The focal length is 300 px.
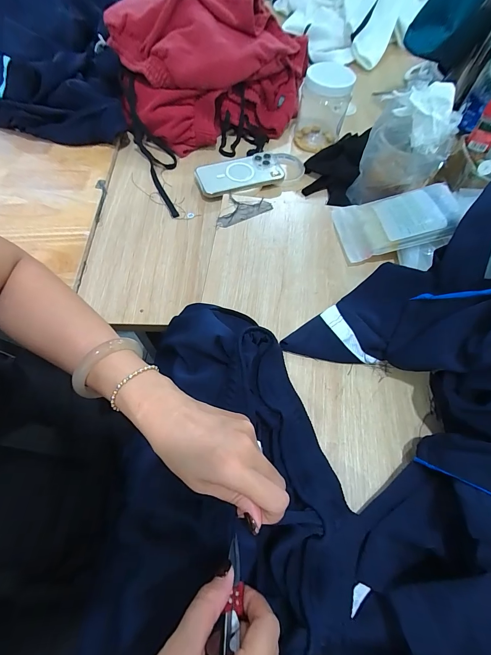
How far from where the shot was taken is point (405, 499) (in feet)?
0.951

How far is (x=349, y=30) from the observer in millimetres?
776

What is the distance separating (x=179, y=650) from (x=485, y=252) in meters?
0.428

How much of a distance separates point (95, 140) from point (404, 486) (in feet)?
2.568

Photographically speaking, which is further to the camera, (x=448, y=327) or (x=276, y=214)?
(x=276, y=214)

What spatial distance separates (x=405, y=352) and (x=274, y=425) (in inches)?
7.08

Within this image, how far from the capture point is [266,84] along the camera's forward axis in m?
0.612

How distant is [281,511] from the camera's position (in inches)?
8.42

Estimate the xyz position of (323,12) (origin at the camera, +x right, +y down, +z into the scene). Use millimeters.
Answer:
(215, -864, 829)

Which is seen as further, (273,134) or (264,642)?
(273,134)

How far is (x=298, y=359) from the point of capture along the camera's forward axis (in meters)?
0.389

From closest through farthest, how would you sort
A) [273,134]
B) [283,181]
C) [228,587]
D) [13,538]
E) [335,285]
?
[228,587] → [13,538] → [335,285] → [283,181] → [273,134]

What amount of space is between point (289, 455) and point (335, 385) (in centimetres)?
10.8

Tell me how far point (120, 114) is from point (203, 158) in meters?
0.179

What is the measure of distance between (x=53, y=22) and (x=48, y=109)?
232 millimetres

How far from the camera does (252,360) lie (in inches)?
12.85

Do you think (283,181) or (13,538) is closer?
(13,538)

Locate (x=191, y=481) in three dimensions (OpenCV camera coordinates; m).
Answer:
(-0.043, 0.123, 0.236)

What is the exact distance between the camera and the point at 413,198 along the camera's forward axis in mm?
459

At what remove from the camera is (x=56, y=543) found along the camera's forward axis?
272 millimetres

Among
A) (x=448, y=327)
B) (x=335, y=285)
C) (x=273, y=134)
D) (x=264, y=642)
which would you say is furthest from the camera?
(x=273, y=134)

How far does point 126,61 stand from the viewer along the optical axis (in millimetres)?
570

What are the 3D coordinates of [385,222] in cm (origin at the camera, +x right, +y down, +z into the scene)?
(20.8, -15.6, 44.7)
